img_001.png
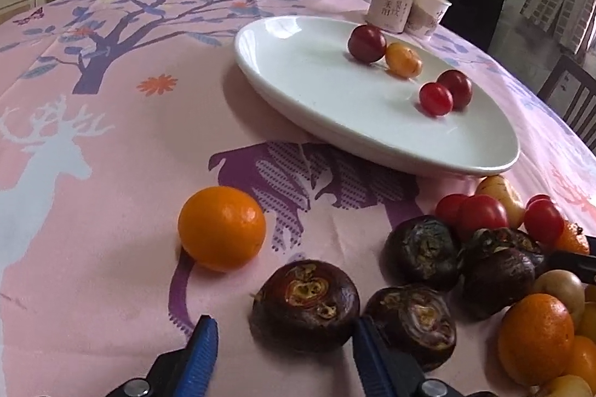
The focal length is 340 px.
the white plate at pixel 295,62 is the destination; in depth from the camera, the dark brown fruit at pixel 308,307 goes farther
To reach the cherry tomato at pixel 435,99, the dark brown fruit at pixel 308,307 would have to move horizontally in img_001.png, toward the right.
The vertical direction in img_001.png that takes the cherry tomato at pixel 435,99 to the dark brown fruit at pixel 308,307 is down.
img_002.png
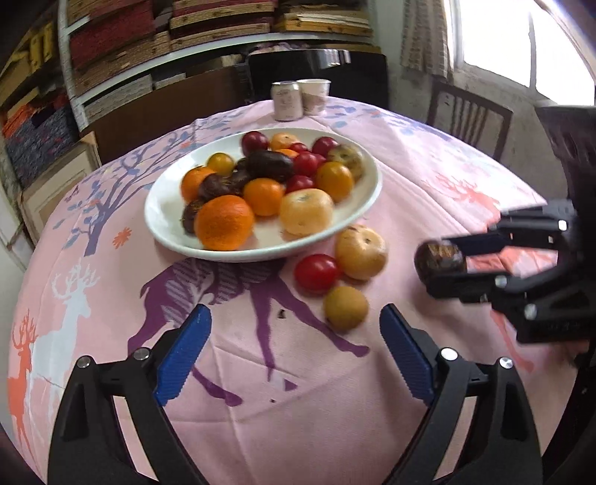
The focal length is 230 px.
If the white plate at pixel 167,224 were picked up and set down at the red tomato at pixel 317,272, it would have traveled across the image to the right.
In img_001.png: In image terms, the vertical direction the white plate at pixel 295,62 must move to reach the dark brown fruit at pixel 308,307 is down.
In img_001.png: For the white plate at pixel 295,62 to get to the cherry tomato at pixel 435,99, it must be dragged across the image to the right.
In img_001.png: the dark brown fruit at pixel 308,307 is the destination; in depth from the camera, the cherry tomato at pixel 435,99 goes closer
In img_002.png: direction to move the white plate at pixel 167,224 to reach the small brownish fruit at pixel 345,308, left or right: right
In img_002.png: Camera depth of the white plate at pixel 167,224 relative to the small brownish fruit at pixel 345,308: farther.
